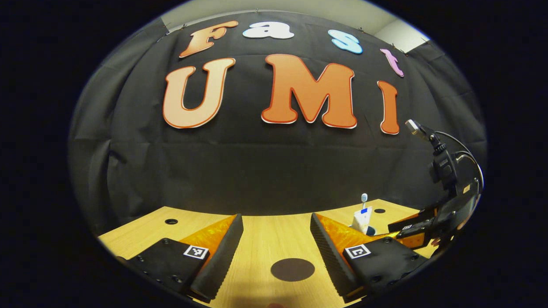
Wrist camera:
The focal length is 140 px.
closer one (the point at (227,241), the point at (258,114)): The point at (227,241)
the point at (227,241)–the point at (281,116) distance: 443mm
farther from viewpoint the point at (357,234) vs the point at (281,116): The point at (281,116)
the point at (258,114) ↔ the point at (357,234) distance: 454mm
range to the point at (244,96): 439mm
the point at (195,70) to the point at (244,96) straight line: 260mm
